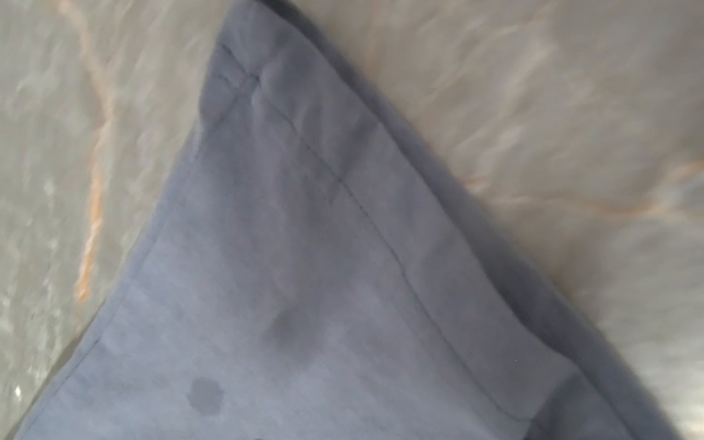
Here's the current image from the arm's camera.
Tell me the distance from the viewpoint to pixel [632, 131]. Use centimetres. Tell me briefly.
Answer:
The distance from the camera to pixel [632, 131] is 7.0cm.
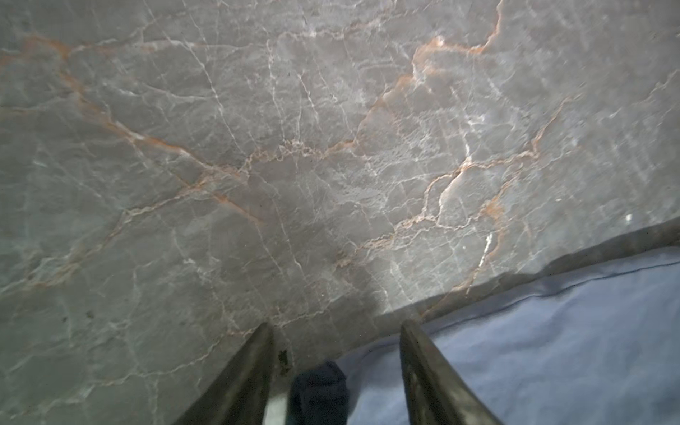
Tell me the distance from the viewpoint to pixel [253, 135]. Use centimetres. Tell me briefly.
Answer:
The distance from the camera to pixel [253, 135] is 10.6cm.
